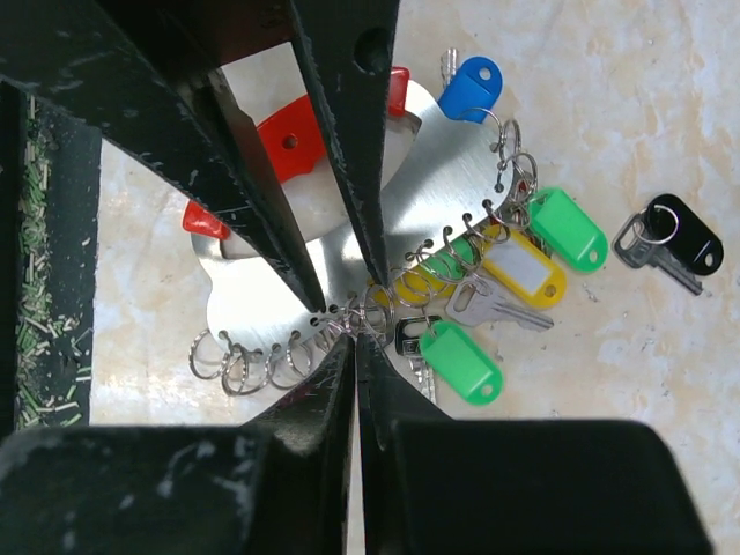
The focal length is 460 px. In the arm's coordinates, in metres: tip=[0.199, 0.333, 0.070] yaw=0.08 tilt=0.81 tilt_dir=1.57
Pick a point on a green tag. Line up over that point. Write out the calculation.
Green tag: pixel (451, 352)
Going straight down, the gripper lands at: (349, 319)
Error right in the picture ≈ 0.048 m
Error up in the picture ≈ -0.016 m
Picture right, in the arm's axes = (cos(yaw), sin(yaw)) = (cos(0.08), sin(0.08)) = (0.997, 0.080)
Picture up, in the arm's axes = (-sin(yaw), cos(yaw)) = (-0.080, 0.997)
Move = error right × picture right + error up × picture up = 0.048 × (0.997, 0.080) + (-0.016) × (-0.080, 0.997) = (0.049, -0.012) m
New position = tip + move = (0.199, 0.333) + (0.049, -0.012) = (0.248, 0.321) m
Distance to move = √(0.049² + (-0.012)²) = 0.050 m
Lined up before the move (within 0.02 m)? 0.050 ≥ 0.02, so no
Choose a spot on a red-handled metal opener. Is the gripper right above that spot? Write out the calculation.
Red-handled metal opener: pixel (289, 133)
Going straight down, the gripper lands at: (349, 319)
Error right in the picture ≈ -0.026 m
Error up in the picture ≈ 0.079 m
Picture right, in the arm's axes = (cos(yaw), sin(yaw)) = (cos(0.08), sin(0.08)) = (0.997, 0.080)
Picture up, in the arm's axes = (-sin(yaw), cos(yaw)) = (-0.080, 0.997)
Move = error right × picture right + error up × picture up = -0.026 × (0.997, 0.080) + 0.079 × (-0.080, 0.997) = (-0.032, 0.077) m
New position = tip + move = (0.199, 0.333) + (-0.032, 0.077) = (0.167, 0.410) m
Distance to move = √((-0.032)² + 0.077²) = 0.083 m
Lined up (within 0.02 m)? 0.083 ≥ 0.02, so no
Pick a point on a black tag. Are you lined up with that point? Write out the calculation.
Black tag: pixel (695, 245)
Going straight down, the gripper lands at: (349, 319)
Error right in the picture ≈ 0.167 m
Error up in the picture ≈ 0.035 m
Picture right, in the arm's axes = (cos(yaw), sin(yaw)) = (cos(0.08), sin(0.08)) = (0.997, 0.080)
Picture up, in the arm's axes = (-sin(yaw), cos(yaw)) = (-0.080, 0.997)
Move = error right × picture right + error up × picture up = 0.167 × (0.997, 0.080) + 0.035 × (-0.080, 0.997) = (0.164, 0.048) m
New position = tip + move = (0.199, 0.333) + (0.164, 0.048) = (0.363, 0.381) m
Distance to move = √(0.164² + 0.048²) = 0.171 m
Lined up (within 0.02 m)? 0.171 ≥ 0.02, so no
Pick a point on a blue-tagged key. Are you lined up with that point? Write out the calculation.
Blue-tagged key: pixel (476, 86)
Going straight down, the gripper lands at: (349, 319)
Error right in the picture ≈ 0.052 m
Error up in the picture ≈ 0.100 m
Picture right, in the arm's axes = (cos(yaw), sin(yaw)) = (cos(0.08), sin(0.08)) = (0.997, 0.080)
Picture up, in the arm's axes = (-sin(yaw), cos(yaw)) = (-0.080, 0.997)
Move = error right × picture right + error up × picture up = 0.052 × (0.997, 0.080) + 0.100 × (-0.080, 0.997) = (0.044, 0.104) m
New position = tip + move = (0.199, 0.333) + (0.044, 0.104) = (0.243, 0.437) m
Distance to move = √(0.044² + 0.104²) = 0.113 m
Lined up (within 0.02 m)? 0.113 ≥ 0.02, so no
